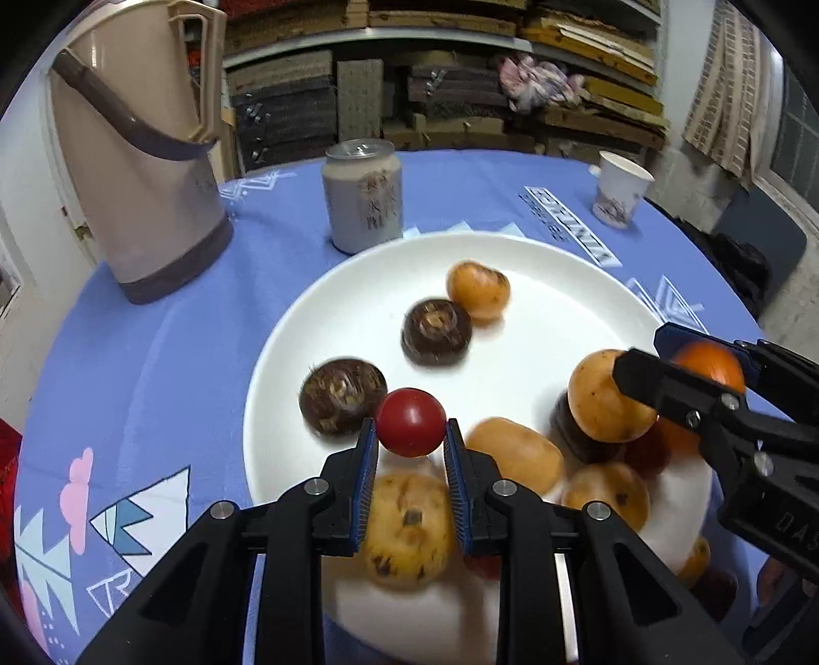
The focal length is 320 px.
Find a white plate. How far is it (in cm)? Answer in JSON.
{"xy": [553, 265], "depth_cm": 21.2}
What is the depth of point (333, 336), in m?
0.18
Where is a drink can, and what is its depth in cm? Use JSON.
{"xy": [363, 197], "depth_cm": 21.6}
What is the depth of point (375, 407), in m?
0.14
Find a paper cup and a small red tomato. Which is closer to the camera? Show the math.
Paper cup: pixel (619, 189), depth ~ 27.8 cm
Small red tomato: pixel (410, 422), depth ~ 10.9 cm
Comparison: 10.9 < 27.8
Closer: small red tomato
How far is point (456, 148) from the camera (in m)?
1.04
